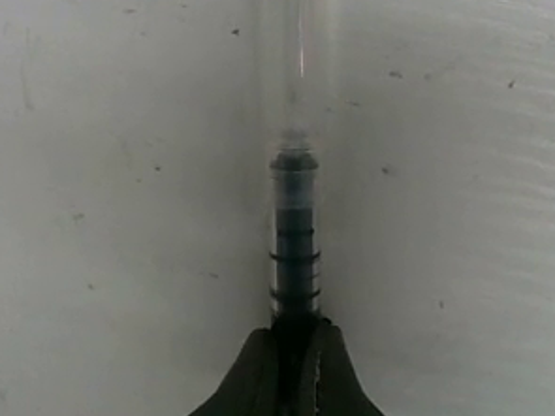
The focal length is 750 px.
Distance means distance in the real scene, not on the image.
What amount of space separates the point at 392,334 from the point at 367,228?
2.2cm

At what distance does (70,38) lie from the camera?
145 millimetres

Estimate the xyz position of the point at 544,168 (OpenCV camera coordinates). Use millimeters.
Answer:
(47, -7, 128)

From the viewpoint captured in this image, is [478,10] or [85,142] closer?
[478,10]

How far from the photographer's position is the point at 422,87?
130 mm

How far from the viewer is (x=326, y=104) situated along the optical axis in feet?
0.444

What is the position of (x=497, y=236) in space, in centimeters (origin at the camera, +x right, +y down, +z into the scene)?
(4.0, 0.5, 13.3)

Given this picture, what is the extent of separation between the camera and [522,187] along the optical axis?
0.130m

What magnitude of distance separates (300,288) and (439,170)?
0.034m

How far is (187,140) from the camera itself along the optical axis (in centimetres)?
14.4

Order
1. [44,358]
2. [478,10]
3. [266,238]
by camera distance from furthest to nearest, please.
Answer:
[44,358] → [266,238] → [478,10]

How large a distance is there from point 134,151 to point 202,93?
1.8 cm

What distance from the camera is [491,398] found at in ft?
0.465

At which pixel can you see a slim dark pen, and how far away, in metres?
(290, 253), 0.138 metres

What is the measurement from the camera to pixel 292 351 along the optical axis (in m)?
0.128

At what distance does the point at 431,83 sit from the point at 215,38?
40 millimetres

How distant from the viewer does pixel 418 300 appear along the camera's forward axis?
140 mm

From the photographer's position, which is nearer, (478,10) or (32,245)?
(478,10)
